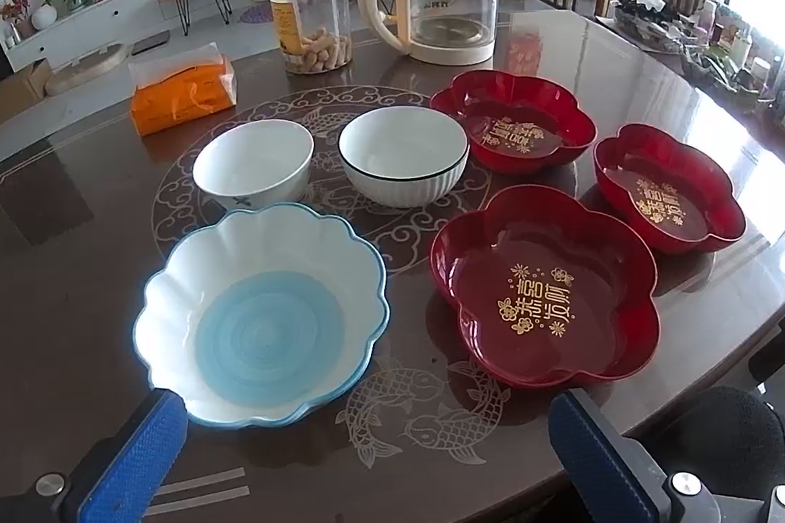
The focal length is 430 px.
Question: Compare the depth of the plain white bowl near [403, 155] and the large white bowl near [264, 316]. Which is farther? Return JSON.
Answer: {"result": "plain white bowl"}

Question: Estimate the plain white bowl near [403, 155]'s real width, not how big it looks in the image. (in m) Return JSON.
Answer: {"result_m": 0.108}

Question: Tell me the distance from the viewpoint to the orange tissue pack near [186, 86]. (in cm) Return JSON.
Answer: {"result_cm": 49.6}

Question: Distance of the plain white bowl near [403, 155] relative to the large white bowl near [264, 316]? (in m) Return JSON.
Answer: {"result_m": 0.194}

